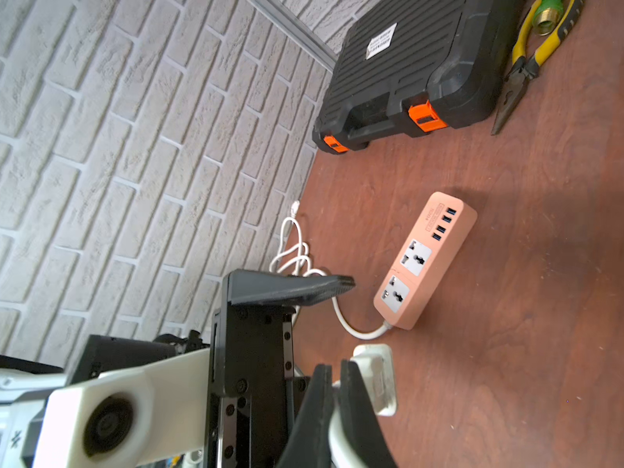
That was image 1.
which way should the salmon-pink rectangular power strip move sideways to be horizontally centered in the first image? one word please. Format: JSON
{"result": "left"}
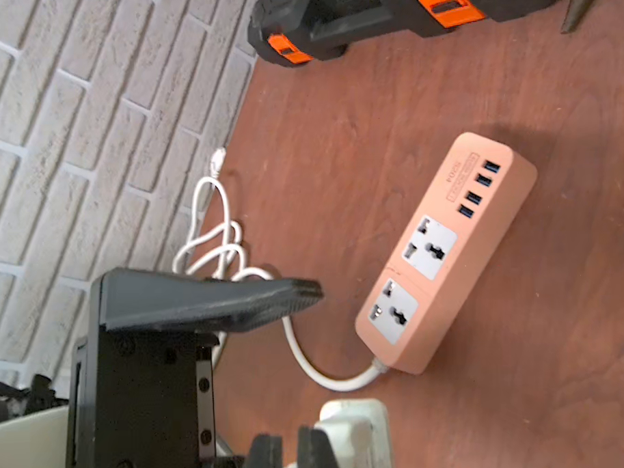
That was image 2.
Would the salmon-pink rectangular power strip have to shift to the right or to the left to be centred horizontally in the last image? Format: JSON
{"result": "left"}
